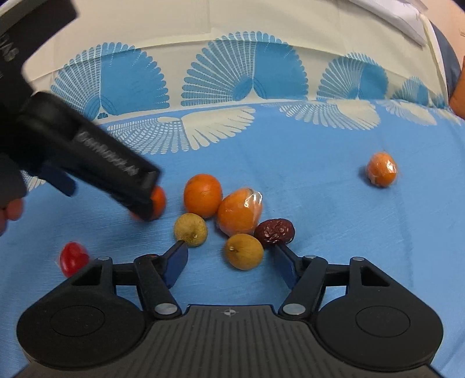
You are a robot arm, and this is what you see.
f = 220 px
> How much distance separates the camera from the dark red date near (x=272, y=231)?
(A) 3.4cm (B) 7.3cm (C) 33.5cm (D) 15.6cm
D
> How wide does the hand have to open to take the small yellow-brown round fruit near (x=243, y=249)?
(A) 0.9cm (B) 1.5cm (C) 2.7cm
C
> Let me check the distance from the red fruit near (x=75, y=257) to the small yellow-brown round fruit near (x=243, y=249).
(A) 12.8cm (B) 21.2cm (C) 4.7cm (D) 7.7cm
A
